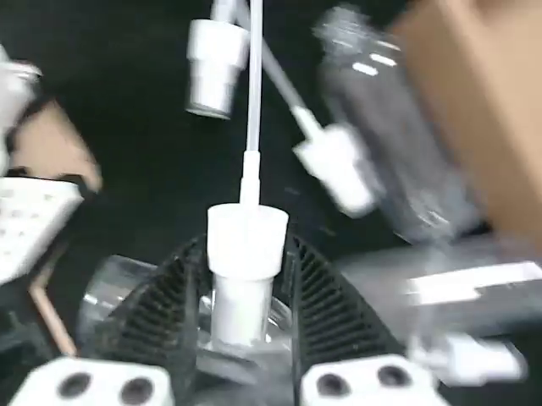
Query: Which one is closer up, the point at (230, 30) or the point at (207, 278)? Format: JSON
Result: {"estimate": "point at (207, 278)"}
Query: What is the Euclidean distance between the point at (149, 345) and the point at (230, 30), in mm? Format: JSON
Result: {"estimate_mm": 133}
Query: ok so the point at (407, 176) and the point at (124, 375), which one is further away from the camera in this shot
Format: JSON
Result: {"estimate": "point at (407, 176)"}
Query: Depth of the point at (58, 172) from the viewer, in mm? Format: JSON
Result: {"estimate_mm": 185}
